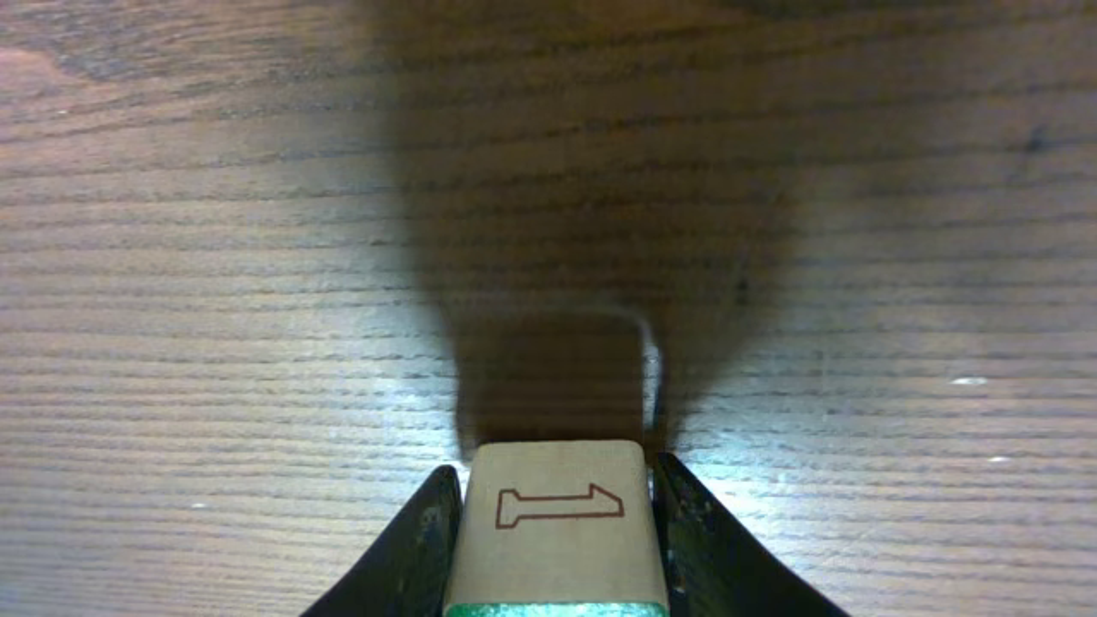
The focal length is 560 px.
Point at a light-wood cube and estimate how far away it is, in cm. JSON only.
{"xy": [552, 504], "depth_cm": 8.3}
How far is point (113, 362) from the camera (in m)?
0.102
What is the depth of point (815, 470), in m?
0.095
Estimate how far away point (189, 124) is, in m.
0.079
